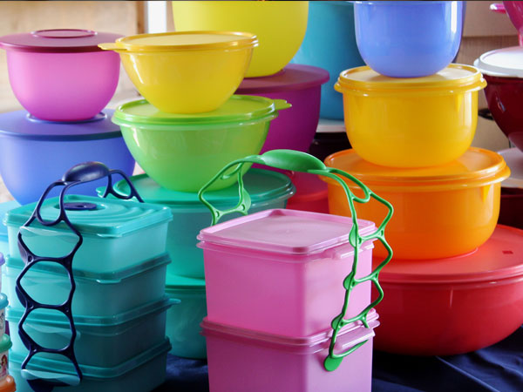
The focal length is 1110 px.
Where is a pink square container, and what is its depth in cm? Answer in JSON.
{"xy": [283, 270], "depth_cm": 114.6}
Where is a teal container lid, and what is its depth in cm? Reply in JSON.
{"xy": [220, 197], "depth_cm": 135.8}
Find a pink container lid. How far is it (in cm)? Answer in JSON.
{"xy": [285, 232], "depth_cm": 119.2}
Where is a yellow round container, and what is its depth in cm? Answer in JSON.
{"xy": [428, 201], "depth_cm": 133.6}
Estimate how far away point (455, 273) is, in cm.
131.3
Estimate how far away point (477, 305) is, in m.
1.32
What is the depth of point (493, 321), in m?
1.34
